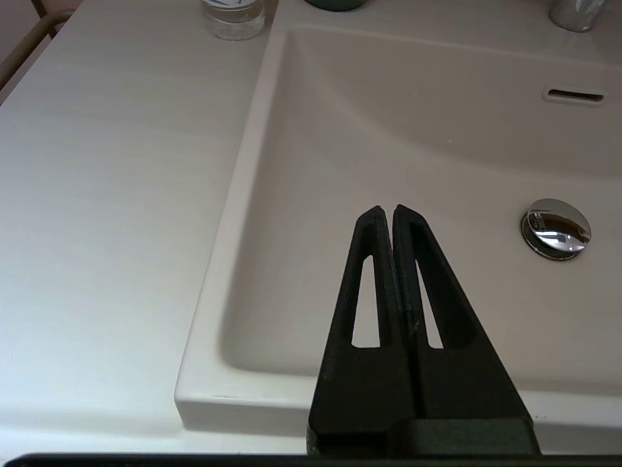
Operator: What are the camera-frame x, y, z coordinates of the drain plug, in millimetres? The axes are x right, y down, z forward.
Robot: (195, -9, 397)
